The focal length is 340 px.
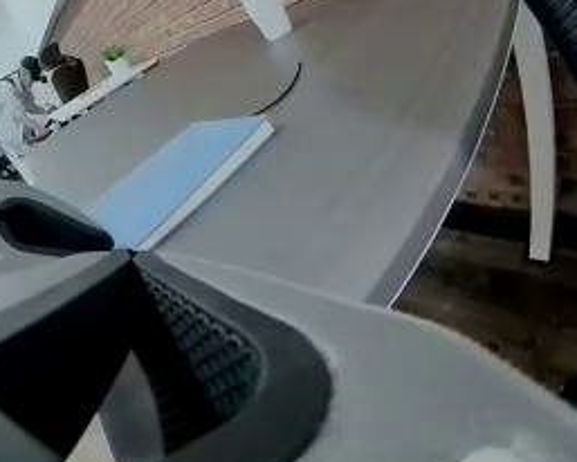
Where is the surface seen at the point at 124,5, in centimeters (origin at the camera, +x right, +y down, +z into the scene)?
(-74.6, -109.0, 129.5)

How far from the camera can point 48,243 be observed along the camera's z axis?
227 mm

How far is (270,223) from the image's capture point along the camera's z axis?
0.782ft

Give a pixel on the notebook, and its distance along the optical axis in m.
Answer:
[178,178], 0.319 m

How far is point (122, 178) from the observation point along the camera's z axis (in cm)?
39.7

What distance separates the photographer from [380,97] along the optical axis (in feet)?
0.975

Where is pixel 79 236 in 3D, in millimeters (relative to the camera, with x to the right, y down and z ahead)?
(-153, 14, 236)

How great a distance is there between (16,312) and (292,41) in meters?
0.605

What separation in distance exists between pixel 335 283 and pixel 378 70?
0.786 ft

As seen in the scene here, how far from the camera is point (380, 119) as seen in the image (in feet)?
0.895

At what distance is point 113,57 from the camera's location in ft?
4.702

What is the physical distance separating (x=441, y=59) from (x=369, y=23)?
203mm

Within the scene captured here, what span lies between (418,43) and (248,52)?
40.3 cm

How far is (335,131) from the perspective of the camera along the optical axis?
0.290 m

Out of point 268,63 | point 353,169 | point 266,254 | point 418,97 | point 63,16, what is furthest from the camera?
point 63,16

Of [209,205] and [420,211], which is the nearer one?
[420,211]

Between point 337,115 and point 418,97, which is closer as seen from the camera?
point 418,97

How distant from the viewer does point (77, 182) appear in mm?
448
